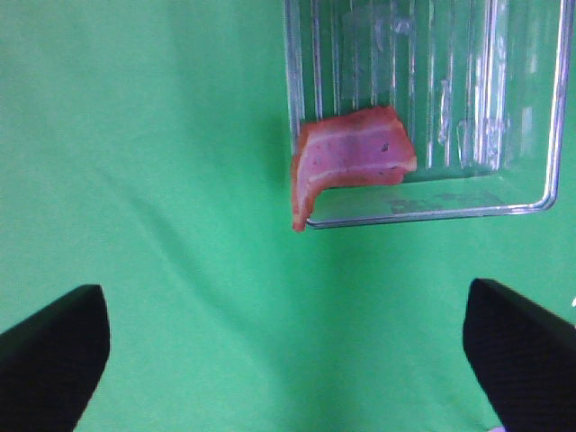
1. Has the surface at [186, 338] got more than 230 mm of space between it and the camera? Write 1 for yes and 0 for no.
1
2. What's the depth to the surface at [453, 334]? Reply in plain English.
Somewhere near 309 mm.
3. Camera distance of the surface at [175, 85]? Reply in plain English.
Its depth is about 261 mm.
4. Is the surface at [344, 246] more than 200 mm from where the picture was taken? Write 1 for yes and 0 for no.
1
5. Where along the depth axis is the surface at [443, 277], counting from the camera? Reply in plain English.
297 mm or so.
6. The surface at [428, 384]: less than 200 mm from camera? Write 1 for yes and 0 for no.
0
